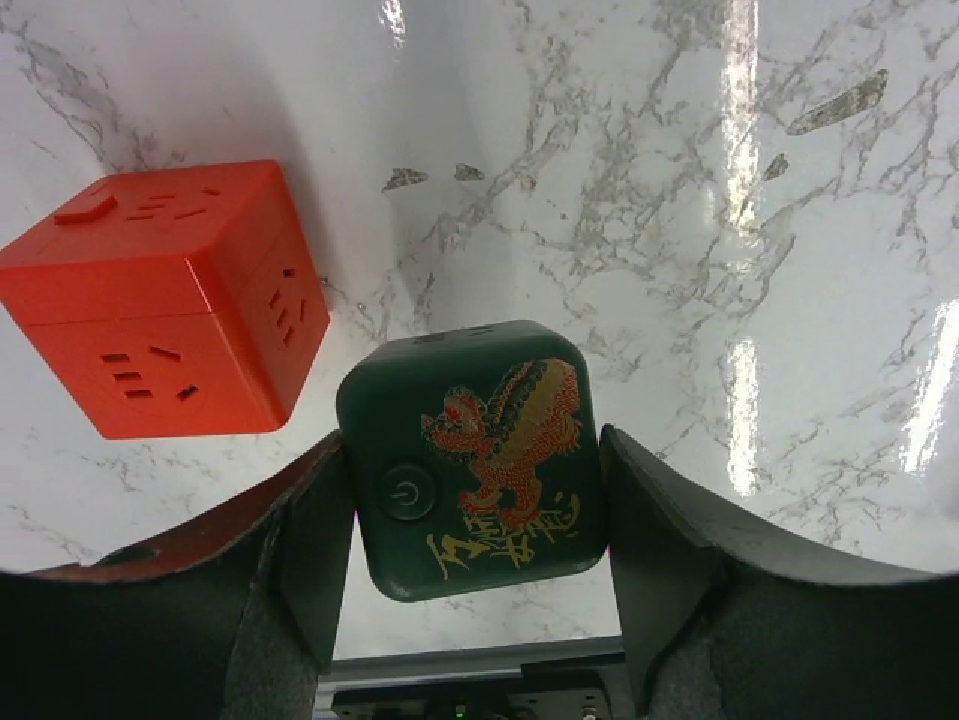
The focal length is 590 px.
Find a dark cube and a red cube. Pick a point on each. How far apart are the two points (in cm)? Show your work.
Dark cube: pixel (472, 458), depth ≈ 12.5 cm
Red cube: pixel (165, 293), depth ≈ 13.9 cm
Difference across the image ≈ 8.2 cm
Depth difference = 13.9 − 12.5 = 1.4 cm
Straight-line distance = √(difference across the image² + depth difference²) = √(8.2² + 1.4²) = 8.3 cm
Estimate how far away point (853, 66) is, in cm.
15.6
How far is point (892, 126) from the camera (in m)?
0.165
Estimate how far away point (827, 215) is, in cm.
18.3
